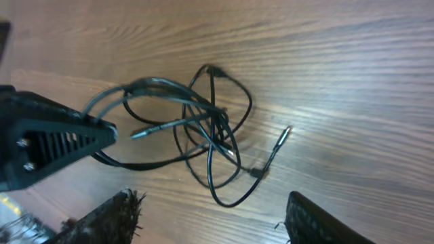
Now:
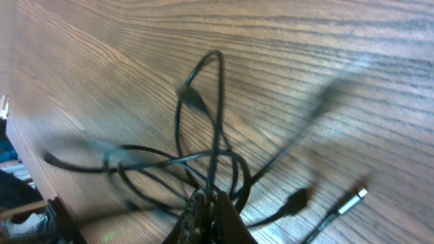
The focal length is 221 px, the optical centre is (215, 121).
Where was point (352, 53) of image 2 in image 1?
[239, 43]
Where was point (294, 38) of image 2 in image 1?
[213, 43]
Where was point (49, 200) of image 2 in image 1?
[64, 222]
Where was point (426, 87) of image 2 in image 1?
[269, 48]
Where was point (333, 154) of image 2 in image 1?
[246, 92]
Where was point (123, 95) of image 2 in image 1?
[119, 110]
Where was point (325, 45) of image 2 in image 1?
[227, 42]
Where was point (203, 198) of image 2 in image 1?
on the gripper
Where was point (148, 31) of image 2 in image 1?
[131, 63]
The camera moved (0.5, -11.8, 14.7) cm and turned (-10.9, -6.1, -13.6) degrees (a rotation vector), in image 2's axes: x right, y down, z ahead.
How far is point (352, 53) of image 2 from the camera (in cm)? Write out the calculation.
In image 1: (239, 43)
Lens distortion: small
Without the rotation = (239, 43) rotated by (10.9, 6.1, 13.6) degrees = (292, 2)
Parallax in x = 292 - 352 = -60 px
Pixels from centre = 292 - 215 = 77 px
Depth = (focal length * move right - pixels from centre * move ahead) / parallax = (221 * 0.5 - 77 * 14.7) / (-60) = (110.5 - 1131.9) / (-60) = -1021.4 / (-60) = 17.0 cm
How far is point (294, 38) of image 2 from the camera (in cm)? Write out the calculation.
In image 1: (213, 43)
Lens distortion: small
Without the rotation = (213, 43) rotated by (10.9, 6.1, 13.6) degrees = (263, -4)
Parallax in y = -4 - 38 = -42 px
Pixels from centre = -4 - 121 = -125 px
Depth = (focal length * move down - pixels from centre * move ahead) / parallax = (221 * (-11.8) - (-125) * 14.7) / (-42) = (-2607.8 - (-1837.5)) / (-42) = -770.3 / (-42) = 18.3 cm
